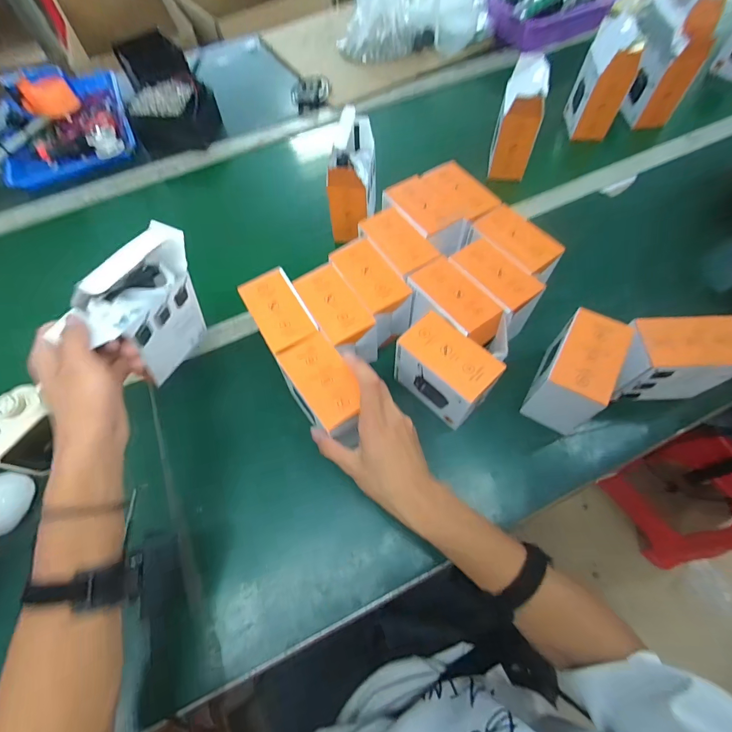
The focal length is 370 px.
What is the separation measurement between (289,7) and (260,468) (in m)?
1.903

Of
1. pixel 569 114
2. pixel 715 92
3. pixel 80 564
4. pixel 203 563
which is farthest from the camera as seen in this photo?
pixel 715 92

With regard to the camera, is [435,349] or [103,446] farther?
[435,349]

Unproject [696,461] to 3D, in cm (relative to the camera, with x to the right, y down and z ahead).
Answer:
(74.7, 21.9, 83.9)

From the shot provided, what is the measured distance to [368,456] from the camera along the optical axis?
0.369 m

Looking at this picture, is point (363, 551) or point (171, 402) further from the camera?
point (171, 402)

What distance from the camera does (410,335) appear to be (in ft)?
1.423

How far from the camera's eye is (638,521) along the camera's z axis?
101.1cm

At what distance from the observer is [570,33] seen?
0.945 metres

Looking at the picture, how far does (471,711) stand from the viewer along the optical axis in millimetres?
347

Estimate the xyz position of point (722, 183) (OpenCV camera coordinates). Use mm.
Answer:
(587, -300, 624)

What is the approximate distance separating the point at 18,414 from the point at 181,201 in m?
0.517

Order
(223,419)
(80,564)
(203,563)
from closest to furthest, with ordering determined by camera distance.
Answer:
(80,564), (203,563), (223,419)

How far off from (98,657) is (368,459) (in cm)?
27.1

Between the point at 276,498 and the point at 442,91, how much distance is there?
0.977 m

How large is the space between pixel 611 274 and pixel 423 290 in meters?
0.388

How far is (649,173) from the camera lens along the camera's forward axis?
69.1 centimetres

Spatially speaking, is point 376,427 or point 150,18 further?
point 150,18

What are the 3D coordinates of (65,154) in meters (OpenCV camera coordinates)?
(-0.637, -0.447, 0.786)

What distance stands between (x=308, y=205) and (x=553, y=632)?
0.802 m

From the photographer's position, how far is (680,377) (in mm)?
436

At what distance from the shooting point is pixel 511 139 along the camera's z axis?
0.659 m

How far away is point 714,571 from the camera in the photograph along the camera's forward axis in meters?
1.010
